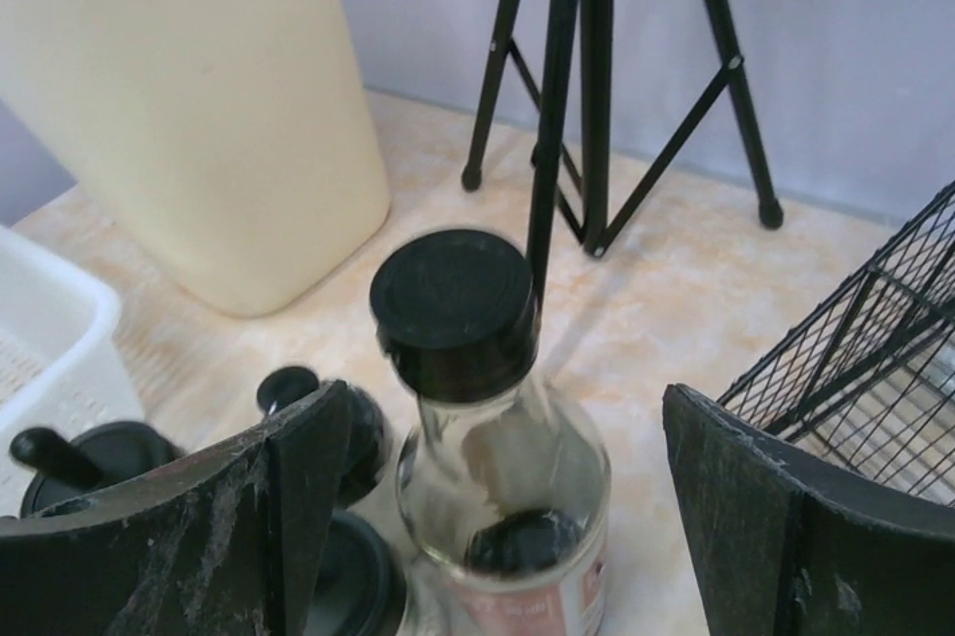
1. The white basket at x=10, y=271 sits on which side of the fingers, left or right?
left
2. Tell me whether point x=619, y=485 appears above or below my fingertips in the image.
below
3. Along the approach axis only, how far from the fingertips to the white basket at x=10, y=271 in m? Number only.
0.189
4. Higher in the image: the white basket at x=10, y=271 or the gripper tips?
the white basket at x=10, y=271
